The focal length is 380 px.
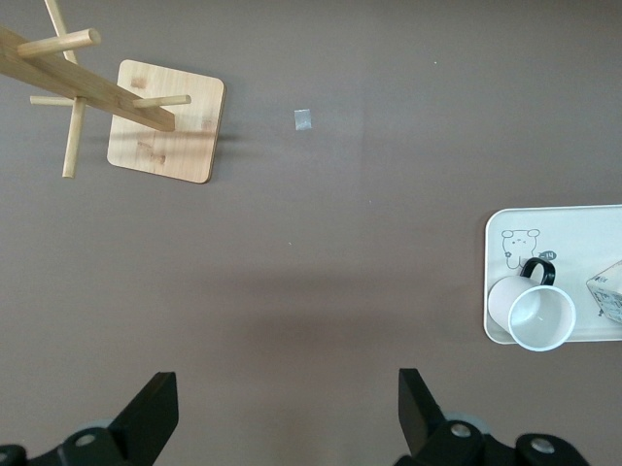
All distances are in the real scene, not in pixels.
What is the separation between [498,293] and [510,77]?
1.081ft

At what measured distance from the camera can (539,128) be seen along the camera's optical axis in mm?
572

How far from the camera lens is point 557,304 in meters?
0.539

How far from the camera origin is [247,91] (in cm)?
57.3

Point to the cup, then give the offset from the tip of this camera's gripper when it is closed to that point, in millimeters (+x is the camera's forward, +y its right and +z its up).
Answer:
[540, 319], offset (411, 359, -65)

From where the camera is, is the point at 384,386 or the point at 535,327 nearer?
the point at 535,327

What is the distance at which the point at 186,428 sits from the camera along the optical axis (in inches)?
25.15

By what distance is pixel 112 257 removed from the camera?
0.607 m

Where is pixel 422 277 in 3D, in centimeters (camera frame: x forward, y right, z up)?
(60.2, 17.3, -6.4)

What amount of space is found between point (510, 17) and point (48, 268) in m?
0.821

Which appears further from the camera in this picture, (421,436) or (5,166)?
(5,166)

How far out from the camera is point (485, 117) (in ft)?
1.876

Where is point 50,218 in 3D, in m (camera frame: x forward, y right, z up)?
(0.601, -0.425, 0.030)

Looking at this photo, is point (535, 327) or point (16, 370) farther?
point (16, 370)

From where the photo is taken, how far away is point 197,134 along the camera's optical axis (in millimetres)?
575

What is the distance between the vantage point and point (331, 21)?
559 millimetres

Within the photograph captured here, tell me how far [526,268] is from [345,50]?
1.423 feet

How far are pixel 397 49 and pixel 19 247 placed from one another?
2.212ft
